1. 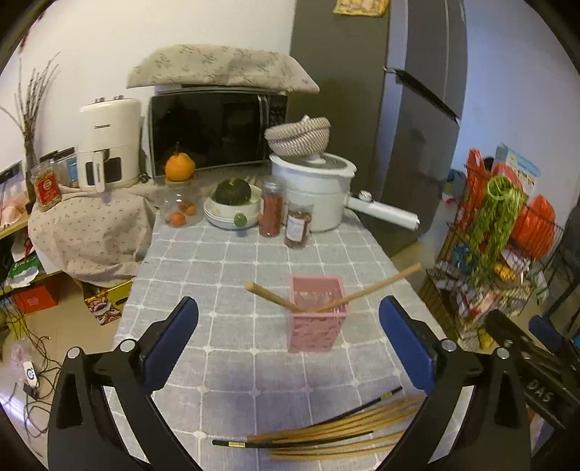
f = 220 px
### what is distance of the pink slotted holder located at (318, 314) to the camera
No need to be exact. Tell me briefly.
10 inches from the camera.

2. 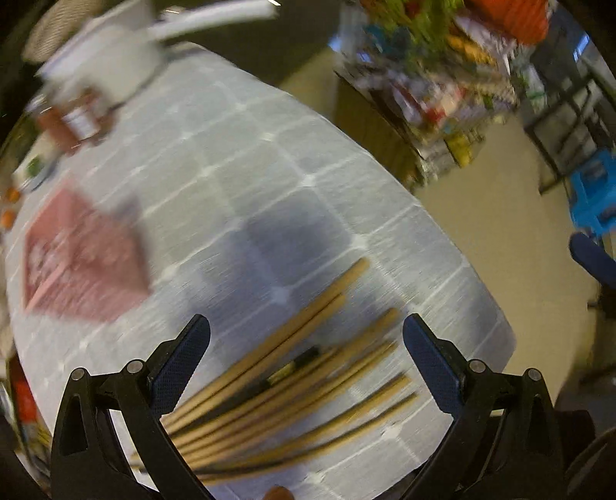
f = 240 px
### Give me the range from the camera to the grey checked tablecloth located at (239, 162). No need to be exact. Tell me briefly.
8 inches from the camera.

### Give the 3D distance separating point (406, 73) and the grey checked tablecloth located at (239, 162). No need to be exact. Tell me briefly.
Around 12 inches.

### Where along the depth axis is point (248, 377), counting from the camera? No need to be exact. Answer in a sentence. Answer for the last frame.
I'd say 6 inches.

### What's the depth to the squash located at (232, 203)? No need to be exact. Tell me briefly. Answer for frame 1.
22 inches, roughly.

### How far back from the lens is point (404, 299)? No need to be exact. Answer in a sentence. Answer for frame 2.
That's 7 inches.

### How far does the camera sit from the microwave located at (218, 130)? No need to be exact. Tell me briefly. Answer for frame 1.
Estimated at 23 inches.

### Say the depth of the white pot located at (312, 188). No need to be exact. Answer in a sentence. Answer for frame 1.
That's 20 inches.

